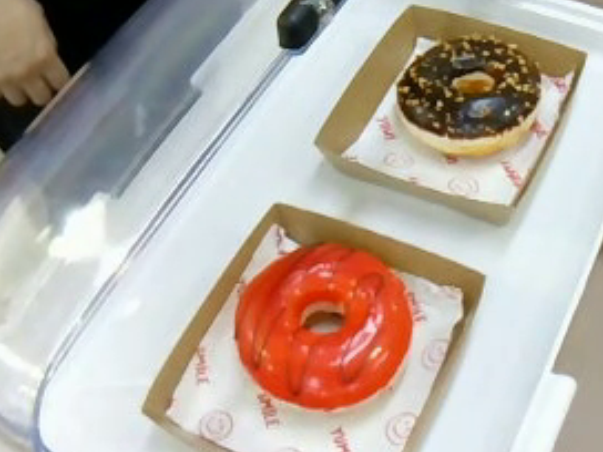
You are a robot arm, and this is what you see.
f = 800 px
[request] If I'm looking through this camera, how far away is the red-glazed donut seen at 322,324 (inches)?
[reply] 16.4 inches
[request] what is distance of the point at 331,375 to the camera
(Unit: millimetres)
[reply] 390 millimetres
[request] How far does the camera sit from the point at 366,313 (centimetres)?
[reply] 40.3 centimetres
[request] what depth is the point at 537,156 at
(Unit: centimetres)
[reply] 47.4 centimetres
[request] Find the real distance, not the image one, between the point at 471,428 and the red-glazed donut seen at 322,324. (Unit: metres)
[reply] 0.095 metres
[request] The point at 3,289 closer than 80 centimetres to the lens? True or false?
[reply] true
